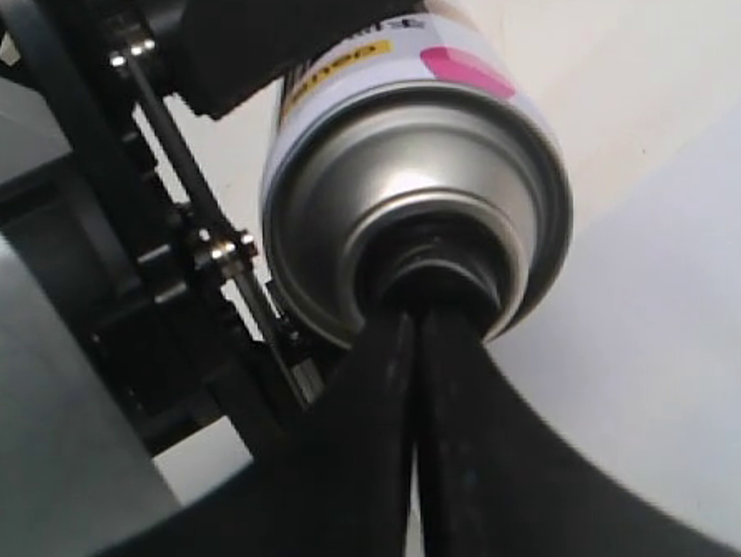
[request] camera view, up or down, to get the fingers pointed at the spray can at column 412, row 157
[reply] Up
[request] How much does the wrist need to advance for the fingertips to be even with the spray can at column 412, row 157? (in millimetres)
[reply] 31 millimetres
